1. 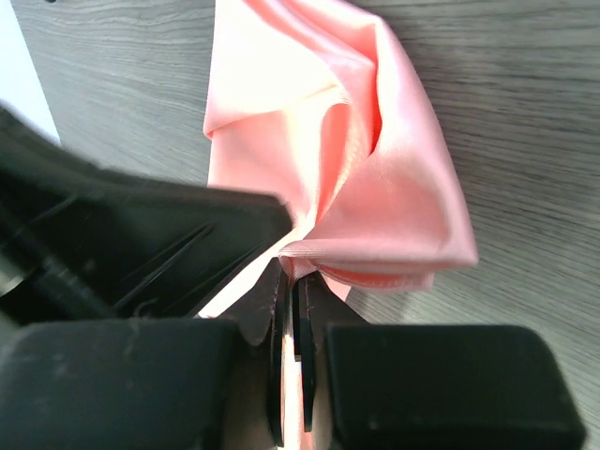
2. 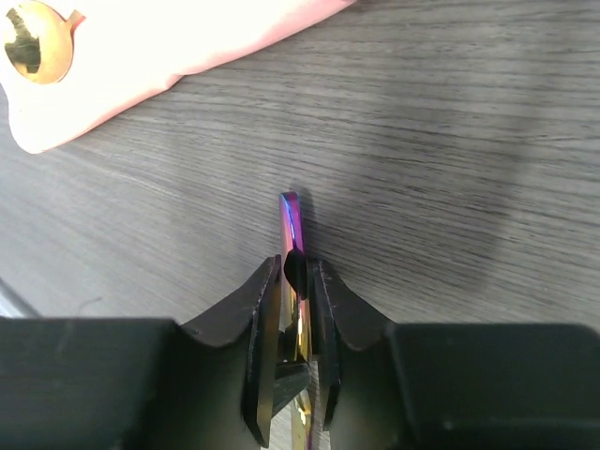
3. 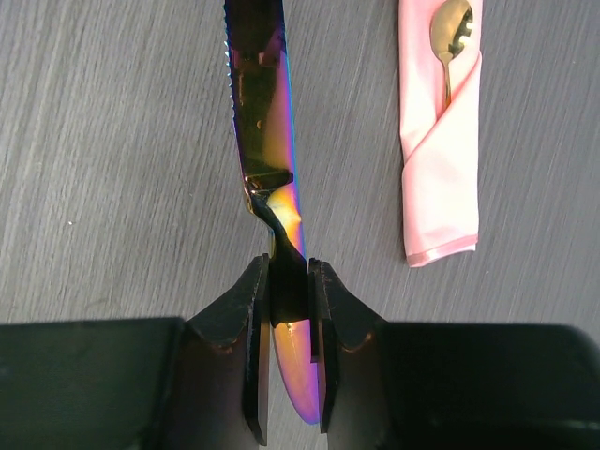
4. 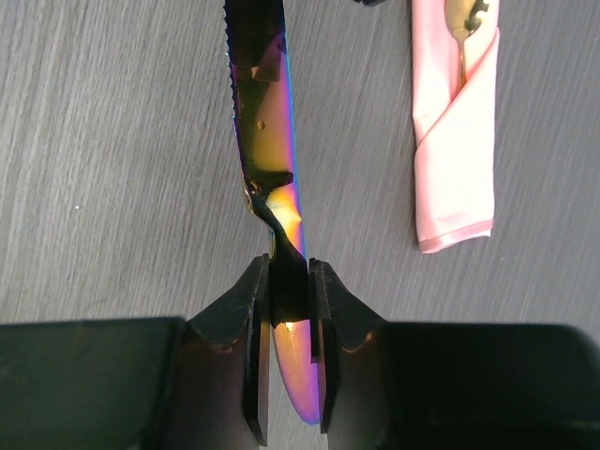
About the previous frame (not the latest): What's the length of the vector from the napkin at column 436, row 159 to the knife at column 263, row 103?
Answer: 237mm
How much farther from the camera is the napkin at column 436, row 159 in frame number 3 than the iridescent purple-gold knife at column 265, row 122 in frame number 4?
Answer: 199mm
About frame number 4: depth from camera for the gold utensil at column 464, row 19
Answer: 283mm
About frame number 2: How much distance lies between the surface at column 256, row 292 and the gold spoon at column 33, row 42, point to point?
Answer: 185mm
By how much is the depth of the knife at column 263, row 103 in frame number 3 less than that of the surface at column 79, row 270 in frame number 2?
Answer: 199mm
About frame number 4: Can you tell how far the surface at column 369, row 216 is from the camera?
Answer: 305mm
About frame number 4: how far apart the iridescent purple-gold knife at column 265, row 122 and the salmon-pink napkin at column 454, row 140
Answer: 237mm
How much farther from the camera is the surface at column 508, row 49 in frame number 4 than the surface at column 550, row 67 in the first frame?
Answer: 242mm
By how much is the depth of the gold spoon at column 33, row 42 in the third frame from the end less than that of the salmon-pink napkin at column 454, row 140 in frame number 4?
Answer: 116mm
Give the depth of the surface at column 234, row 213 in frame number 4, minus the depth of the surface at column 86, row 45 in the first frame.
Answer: -47mm
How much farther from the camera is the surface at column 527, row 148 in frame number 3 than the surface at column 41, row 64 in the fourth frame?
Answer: 174mm
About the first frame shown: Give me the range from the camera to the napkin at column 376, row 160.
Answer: 128mm
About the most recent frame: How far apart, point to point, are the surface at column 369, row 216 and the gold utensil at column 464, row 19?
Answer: 171mm
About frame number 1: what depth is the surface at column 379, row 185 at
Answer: 129mm
